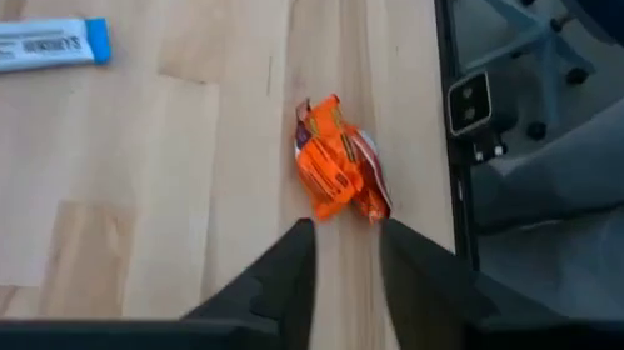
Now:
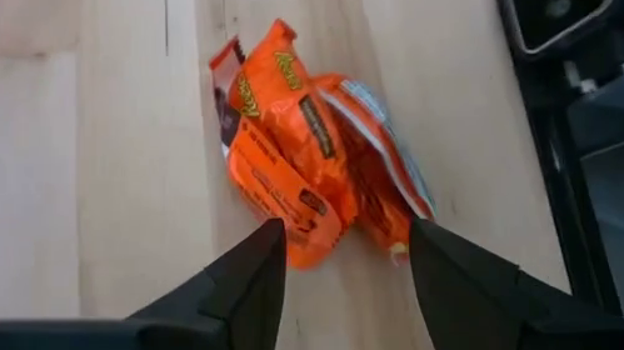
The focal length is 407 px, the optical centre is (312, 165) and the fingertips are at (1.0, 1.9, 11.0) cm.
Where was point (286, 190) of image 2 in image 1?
[328, 172]
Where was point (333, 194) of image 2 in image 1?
[352, 178]
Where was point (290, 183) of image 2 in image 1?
[332, 169]
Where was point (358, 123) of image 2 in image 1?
[364, 152]
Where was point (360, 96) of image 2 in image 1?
[366, 139]
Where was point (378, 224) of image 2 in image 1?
[364, 200]
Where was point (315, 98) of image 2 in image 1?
[347, 135]
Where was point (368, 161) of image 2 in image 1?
[365, 170]
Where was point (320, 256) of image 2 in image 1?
[335, 212]
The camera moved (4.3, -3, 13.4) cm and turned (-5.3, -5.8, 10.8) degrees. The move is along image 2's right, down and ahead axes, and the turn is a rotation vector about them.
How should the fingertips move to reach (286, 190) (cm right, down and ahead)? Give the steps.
In image 1: (328, 172)
Lens distortion: small
Without the rotation = (328, 172) rotated by (5.3, 5.8, -10.8) degrees = (367, 127)
Parallax in x = 367 − 286 = 81 px
Pixels from centre = 367 − 312 = 55 px
Depth = (focal length × move right − pixels from centre × move ahead) / parallax = (407 × 4.3 − 55 × 13.4) / 81 = (1750.1 − 737) / 81 = 1013.1 / 81 = 12.5 cm
Right of the camera = (x − centre x) × depth / focal length = (286 − 312) × 12.5 / 407 = -0.8 cm
Down from the camera = (y − centre y) × depth / focal length = (190 − 165) × 12.5 / 407 = 0.8 cm
From the fingertips = (right, down, depth) − fingertips = (-0.8, 0.8, 12.5) − (1.0, 1.9, 11.0) = (-1.8, -1.1, 1.5) cm
Would closing now pinch that exact spot? no
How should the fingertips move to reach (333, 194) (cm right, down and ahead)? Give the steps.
In image 1: (352, 178)
Lens distortion: small
Without the rotation = (352, 178) rotated by (5.3, 5.8, -10.8) degrees = (392, 129)
Parallax in y = 129 − 194 = -65 px
Pixels from centre = 129 − 165 = -36 px
Depth = (focal length × move down − pixels from centre × move ahead) / parallax = (407 × (-3) − (-36) × 13.4) / (-65) = (-1221 − (-482.4)) / (-65) = -738.6 / (-65) = 11.4 cm
Right of the camera = (x − centre x) × depth / focal length = (333 − 312) × 11.4 / 407 = 0.6 cm
Down from the camera = (y − centre y) × depth / focal length = (194 − 165) × 11.4 / 407 = 0.8 cm
From the fingertips = (right, down, depth) − fingertips = (0.6, 0.8, 11.4) − (1.0, 1.9, 11.0) = (-0.4, -1.1, 0.4) cm
Would closing now pinch that exact spot? maybe
